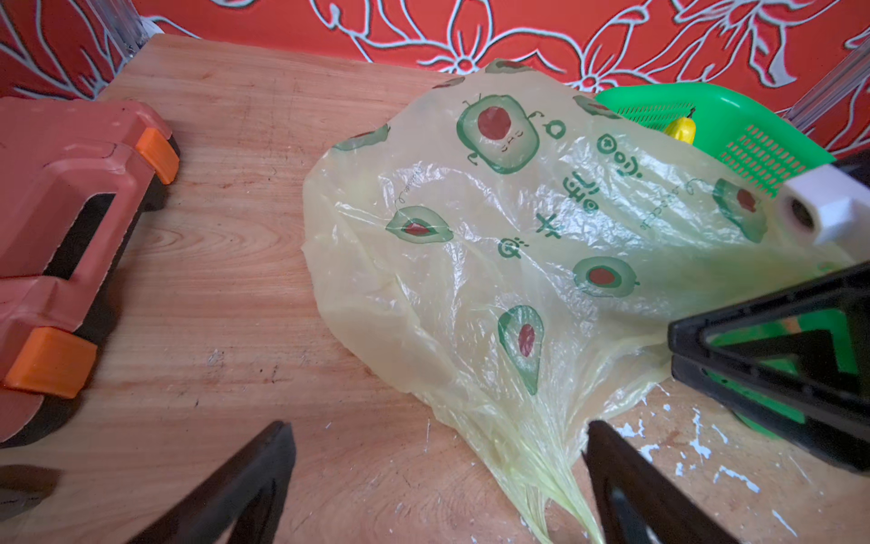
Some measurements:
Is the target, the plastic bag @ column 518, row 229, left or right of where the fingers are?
Right

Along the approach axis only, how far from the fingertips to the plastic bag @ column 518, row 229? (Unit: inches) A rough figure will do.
Roughly 6 in

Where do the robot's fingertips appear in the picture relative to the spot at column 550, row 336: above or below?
Below

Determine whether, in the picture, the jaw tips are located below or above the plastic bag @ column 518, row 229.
Below

